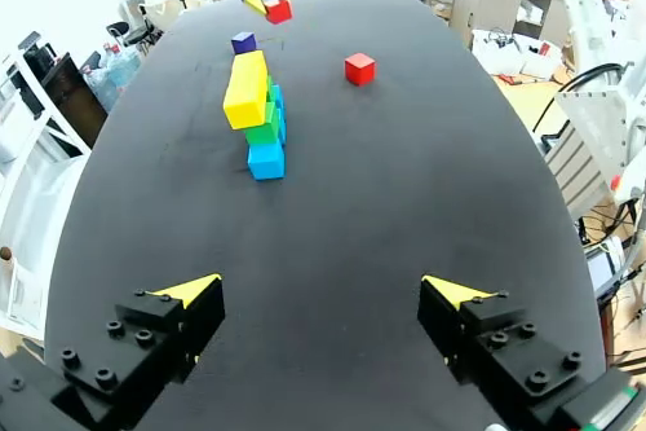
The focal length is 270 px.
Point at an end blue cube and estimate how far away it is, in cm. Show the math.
Position in the image: (265, 158)
Edge pixels: (248, 163), (283, 159)
Apparent size = √((283 − 248)² + (163 − 159)²) = 35 px
Real size ≈ 3.5 cm
Depth = focal length × real size ÷ apparent size = 270 × 3.5 ÷ 35 = 27.0 cm
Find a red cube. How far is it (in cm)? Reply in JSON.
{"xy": [361, 67], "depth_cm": 33.5}
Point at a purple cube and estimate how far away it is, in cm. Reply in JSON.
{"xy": [243, 42], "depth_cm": 41.4}
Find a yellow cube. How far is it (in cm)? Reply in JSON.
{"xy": [246, 96], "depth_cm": 22.7}
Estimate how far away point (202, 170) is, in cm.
29.8
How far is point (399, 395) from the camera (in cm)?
16.0
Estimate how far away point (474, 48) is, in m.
1.572
